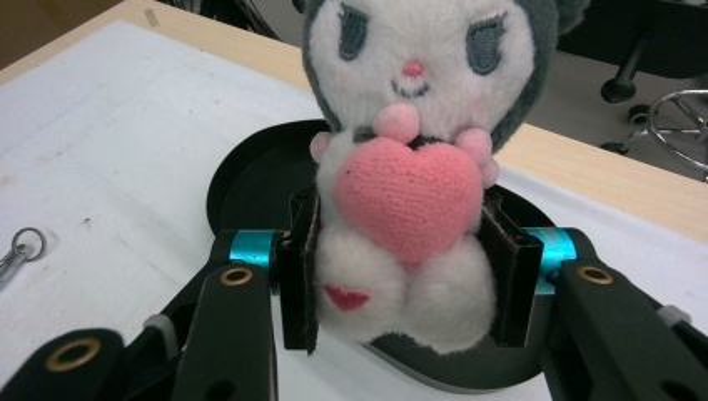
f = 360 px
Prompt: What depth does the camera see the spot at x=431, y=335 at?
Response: Roughly 7 centimetres.

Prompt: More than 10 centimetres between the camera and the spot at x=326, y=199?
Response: Nope.

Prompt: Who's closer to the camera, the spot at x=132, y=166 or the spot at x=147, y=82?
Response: The spot at x=132, y=166.

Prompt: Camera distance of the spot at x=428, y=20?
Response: Roughly 6 centimetres.

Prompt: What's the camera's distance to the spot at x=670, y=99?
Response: Roughly 112 centimetres.

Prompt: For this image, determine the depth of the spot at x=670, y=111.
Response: Roughly 115 centimetres.

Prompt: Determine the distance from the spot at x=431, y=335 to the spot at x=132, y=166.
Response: Roughly 40 centimetres.

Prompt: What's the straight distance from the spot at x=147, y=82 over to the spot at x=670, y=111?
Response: Roughly 145 centimetres.

